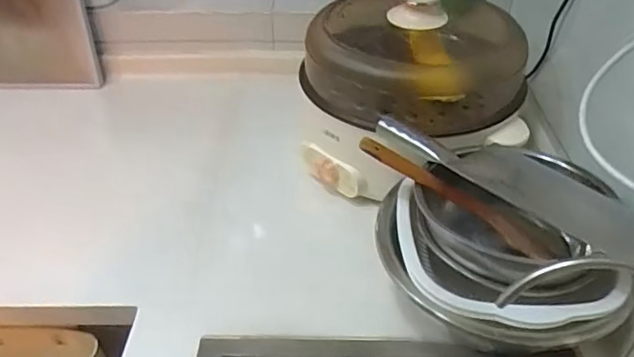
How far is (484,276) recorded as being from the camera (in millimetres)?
571

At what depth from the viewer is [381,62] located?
0.714 metres

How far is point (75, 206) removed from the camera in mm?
1098

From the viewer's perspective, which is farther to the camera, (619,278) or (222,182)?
(222,182)

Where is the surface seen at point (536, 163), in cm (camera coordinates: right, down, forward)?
(26.9, -1.8, 66.2)

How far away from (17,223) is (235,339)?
67.1 cm

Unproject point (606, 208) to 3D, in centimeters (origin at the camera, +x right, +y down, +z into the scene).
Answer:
(32.3, 3.3, 60.4)

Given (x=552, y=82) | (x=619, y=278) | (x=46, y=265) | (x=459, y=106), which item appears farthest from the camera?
(x=46, y=265)

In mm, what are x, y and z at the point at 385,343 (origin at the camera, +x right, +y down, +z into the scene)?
(83, 200, 657)

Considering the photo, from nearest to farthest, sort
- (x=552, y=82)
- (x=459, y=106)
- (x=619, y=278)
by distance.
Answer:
(x=619, y=278) < (x=459, y=106) < (x=552, y=82)

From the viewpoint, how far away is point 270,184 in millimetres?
962

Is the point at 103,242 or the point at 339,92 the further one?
the point at 103,242

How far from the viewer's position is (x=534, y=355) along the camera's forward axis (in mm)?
607

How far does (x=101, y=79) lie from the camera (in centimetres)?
109.7

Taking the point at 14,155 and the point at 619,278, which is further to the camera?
the point at 14,155

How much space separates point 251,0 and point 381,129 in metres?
0.538

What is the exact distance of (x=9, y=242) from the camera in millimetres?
1074

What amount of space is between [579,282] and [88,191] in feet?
3.042

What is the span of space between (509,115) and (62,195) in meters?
0.867

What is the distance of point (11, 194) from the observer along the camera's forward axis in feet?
3.597

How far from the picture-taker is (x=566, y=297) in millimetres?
553

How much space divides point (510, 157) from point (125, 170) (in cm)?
76.4

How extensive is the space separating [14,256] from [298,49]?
0.692 m
